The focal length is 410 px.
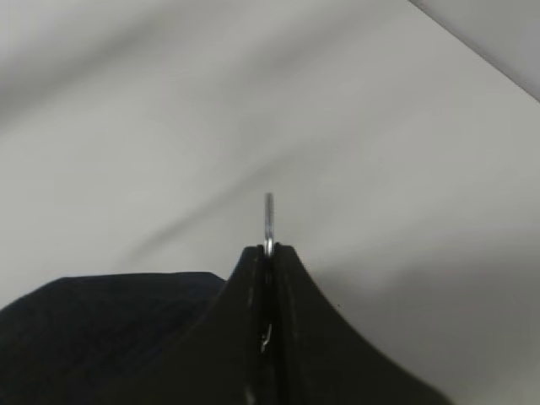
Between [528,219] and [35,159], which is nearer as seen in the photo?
[528,219]

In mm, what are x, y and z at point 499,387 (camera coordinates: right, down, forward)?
(118, 104, 215)

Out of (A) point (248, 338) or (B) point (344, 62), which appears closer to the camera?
(A) point (248, 338)

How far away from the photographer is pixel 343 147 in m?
0.31

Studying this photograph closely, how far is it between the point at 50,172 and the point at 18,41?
199mm

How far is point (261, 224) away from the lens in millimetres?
298

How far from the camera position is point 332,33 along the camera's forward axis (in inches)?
14.49

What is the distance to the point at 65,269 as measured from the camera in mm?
317

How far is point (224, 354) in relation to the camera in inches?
2.71

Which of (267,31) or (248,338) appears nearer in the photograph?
(248,338)

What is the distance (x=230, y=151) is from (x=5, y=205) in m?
0.20

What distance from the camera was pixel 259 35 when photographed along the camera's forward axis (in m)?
0.39

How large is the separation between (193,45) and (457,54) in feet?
0.77

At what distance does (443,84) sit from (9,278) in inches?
14.43

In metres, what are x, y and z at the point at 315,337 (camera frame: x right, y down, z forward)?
(0.008, 0.027, 0.074)

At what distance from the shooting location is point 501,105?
300 mm

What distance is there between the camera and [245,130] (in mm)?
340
